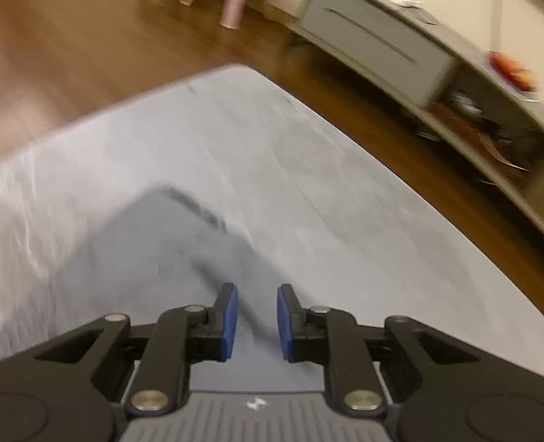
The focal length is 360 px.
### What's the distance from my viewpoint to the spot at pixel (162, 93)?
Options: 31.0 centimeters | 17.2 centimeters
31.0 centimeters

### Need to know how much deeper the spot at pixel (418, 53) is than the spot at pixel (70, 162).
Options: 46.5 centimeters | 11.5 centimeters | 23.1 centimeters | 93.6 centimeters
93.6 centimeters

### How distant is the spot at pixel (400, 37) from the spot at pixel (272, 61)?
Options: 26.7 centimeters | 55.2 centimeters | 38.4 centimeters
55.2 centimeters

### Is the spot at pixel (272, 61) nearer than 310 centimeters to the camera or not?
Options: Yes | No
Yes

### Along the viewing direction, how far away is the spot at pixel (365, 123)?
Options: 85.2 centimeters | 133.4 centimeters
133.4 centimeters

